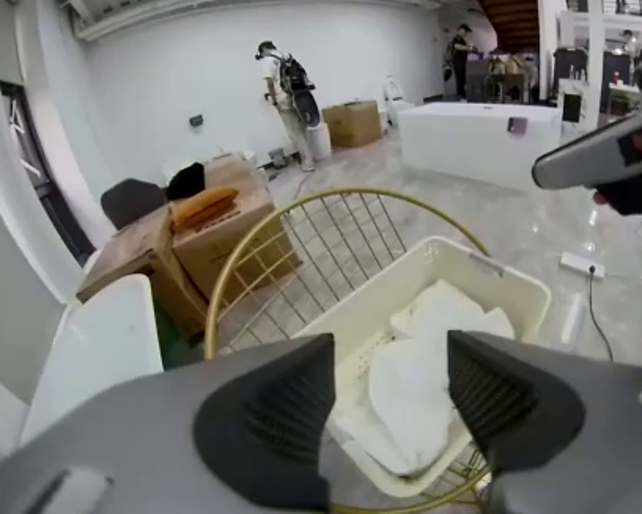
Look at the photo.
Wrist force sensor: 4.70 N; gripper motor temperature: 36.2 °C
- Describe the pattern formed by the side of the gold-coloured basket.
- Its thin metal wires cross each other to form an open grid.
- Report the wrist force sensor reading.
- 4.70 N
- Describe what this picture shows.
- A gripper is held over a cream plastic bin with white cloth in it, in a bright white room with cardboard boxes and a few people in the background.
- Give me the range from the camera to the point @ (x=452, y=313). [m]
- 0.37m.
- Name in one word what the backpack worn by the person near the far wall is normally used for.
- Carrying
